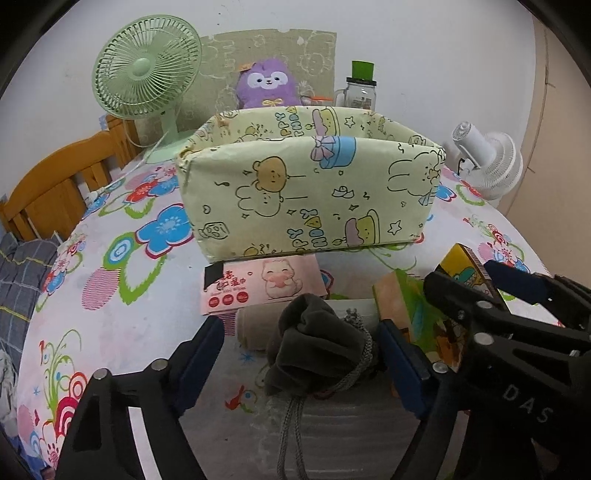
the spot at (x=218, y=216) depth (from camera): 5.7in
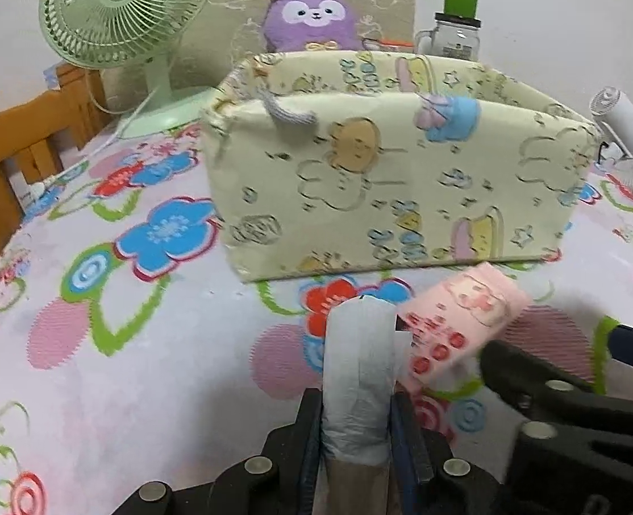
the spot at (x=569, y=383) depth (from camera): 2.9in
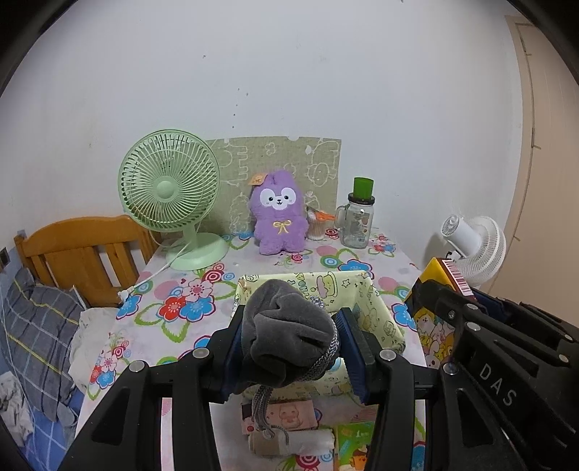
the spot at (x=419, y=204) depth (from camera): 28.0in
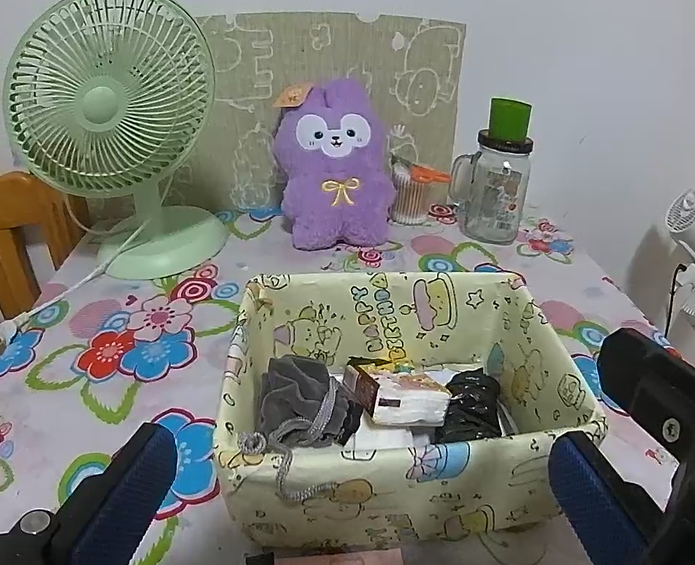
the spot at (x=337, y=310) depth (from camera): 12.3in
